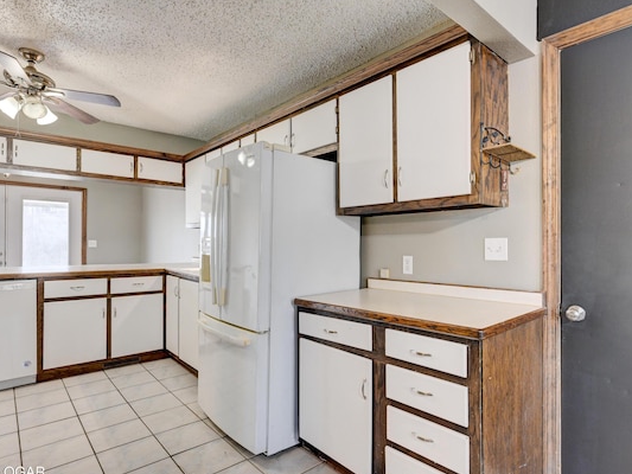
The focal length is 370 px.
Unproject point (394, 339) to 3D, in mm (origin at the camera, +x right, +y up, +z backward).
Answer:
(341, -445, -1584)

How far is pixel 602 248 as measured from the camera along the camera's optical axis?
1.55 meters

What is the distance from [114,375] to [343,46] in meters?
3.33

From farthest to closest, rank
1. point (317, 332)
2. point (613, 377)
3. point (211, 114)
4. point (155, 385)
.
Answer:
1. point (211, 114)
2. point (155, 385)
3. point (317, 332)
4. point (613, 377)

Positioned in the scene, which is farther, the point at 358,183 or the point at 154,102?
the point at 154,102

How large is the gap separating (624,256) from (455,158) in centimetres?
82

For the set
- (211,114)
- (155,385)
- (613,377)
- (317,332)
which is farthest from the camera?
(211,114)

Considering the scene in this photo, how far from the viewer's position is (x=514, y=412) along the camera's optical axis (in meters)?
1.46

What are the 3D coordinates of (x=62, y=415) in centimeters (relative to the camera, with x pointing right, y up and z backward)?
(-173, -123, -263)

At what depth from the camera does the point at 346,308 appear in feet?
5.90

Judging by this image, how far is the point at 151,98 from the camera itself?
11.8 ft

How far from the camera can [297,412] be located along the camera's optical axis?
7.04 feet

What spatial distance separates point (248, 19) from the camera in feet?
7.41

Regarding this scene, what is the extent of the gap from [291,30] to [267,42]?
0.22 metres

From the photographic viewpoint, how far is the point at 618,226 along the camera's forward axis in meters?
1.51

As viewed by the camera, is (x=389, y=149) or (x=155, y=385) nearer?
(x=389, y=149)

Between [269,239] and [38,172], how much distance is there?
2899mm

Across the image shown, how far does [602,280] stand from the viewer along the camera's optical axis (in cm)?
154

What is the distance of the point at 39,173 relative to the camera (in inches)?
144

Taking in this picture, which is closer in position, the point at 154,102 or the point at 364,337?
the point at 364,337

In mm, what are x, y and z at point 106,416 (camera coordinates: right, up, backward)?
(-1428, -1228, -2597)

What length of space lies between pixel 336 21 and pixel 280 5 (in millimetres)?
352

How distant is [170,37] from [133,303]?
2.42m
